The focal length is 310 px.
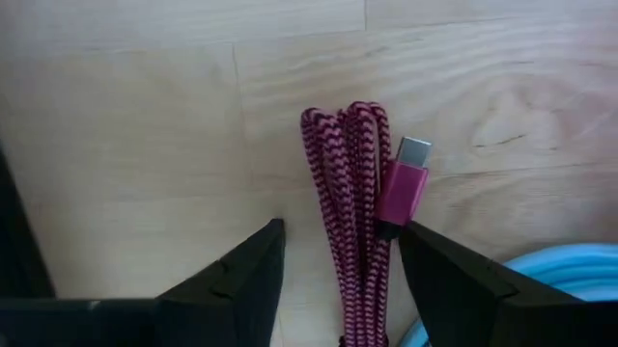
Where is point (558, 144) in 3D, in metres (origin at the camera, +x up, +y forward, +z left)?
(0.010, 0.091, -0.073)

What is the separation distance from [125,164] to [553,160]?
13.0 cm

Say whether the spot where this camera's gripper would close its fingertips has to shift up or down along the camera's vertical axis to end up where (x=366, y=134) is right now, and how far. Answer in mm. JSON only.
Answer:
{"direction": "up", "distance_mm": 30}

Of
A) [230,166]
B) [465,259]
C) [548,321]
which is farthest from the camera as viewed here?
[230,166]

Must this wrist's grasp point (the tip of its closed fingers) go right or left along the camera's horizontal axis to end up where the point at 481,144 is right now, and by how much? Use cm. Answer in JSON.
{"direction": "right", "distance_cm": 4.0}

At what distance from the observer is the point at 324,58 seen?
0.085 m

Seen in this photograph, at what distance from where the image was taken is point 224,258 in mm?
76

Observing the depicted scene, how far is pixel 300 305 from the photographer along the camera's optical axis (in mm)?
111

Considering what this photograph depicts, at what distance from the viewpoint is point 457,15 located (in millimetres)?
81

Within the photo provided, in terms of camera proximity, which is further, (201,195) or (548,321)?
(201,195)

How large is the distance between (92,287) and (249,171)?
73mm

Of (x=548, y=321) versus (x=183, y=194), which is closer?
(x=548, y=321)

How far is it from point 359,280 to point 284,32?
0.074 meters

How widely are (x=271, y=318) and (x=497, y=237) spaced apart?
76 millimetres

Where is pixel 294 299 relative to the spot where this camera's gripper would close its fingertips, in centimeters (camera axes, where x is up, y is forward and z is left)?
(-2.4, 0.0, 1.6)

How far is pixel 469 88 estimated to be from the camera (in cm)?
8.7

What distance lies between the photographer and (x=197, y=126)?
0.300 ft

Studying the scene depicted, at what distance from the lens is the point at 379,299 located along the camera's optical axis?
96mm

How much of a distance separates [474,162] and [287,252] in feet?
0.214

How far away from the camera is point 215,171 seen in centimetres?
9.6

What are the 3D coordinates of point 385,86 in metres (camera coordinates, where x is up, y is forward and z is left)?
(0.025, 0.087, -0.021)

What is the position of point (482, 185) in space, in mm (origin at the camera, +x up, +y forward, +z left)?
(-3, 96, -52)

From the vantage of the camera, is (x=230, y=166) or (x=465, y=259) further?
(x=230, y=166)

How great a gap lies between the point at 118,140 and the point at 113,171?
10mm

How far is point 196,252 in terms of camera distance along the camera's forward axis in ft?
0.343

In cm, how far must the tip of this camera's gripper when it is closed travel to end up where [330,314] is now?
3.1

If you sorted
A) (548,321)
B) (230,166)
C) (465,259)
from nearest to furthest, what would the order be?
1. (548,321)
2. (465,259)
3. (230,166)
